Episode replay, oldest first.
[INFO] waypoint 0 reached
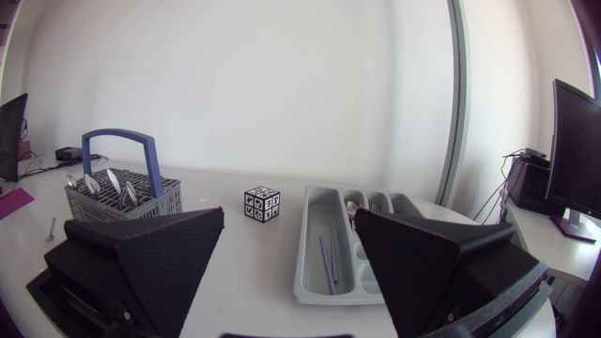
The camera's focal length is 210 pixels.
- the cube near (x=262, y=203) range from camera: 45.8 centimeters
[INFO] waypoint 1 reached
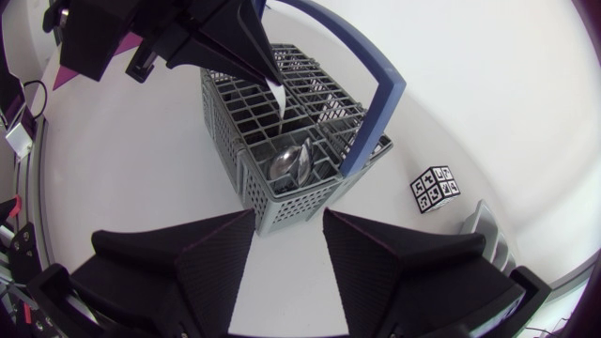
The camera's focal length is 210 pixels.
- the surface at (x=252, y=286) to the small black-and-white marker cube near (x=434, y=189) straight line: 30.5 centimeters
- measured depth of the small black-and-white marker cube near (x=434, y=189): 29.1 centimeters
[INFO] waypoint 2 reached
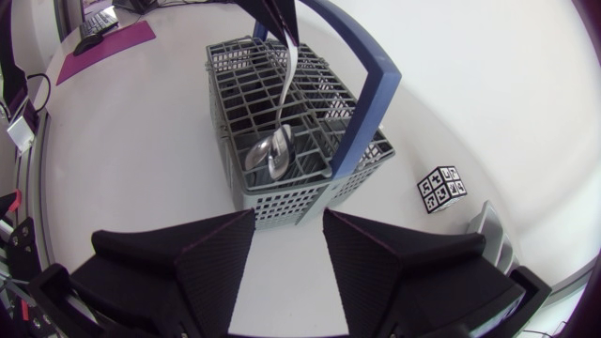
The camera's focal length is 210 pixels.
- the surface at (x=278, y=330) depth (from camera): 17.3 centimeters
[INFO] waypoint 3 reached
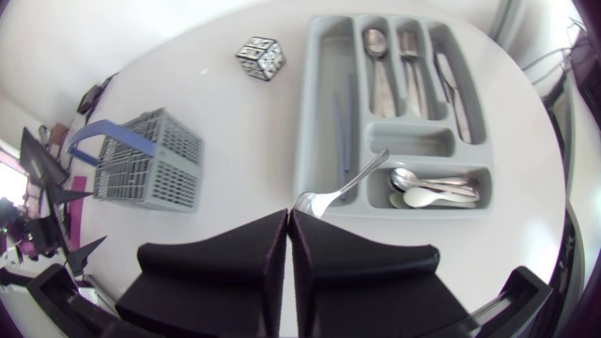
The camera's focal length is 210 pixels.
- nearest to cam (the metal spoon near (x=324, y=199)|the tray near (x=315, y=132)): the metal spoon
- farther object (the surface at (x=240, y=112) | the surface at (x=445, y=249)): the surface at (x=240, y=112)
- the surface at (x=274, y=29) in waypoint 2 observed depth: 11.3 centimeters
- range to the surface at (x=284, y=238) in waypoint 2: 23.9 centimeters
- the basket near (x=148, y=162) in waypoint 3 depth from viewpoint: 24.5 centimeters
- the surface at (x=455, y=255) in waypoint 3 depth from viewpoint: 20.5 centimeters
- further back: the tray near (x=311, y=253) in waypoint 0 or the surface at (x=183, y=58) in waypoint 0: the surface at (x=183, y=58) in waypoint 0
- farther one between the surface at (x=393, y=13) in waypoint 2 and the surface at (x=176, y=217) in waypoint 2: the surface at (x=393, y=13) in waypoint 2
